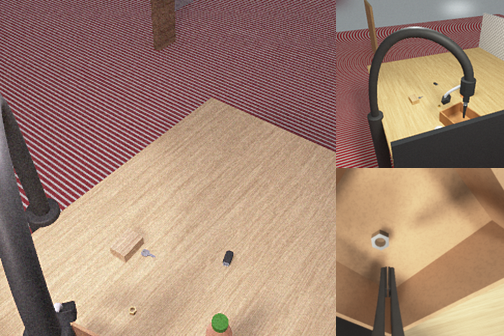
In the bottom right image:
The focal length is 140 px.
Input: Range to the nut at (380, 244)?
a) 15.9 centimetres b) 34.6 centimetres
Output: a)
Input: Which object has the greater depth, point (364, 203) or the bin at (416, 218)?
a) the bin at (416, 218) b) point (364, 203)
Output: a)
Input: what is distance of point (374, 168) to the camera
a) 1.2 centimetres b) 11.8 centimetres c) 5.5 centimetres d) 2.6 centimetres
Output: b)
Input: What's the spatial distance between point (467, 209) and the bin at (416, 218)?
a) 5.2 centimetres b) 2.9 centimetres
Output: a)
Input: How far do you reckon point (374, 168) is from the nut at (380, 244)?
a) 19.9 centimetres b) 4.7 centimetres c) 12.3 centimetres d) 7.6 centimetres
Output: d)
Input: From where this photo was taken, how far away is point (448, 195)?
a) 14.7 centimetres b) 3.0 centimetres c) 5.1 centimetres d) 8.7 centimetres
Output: a)
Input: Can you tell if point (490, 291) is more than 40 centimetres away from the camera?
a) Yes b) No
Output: b)
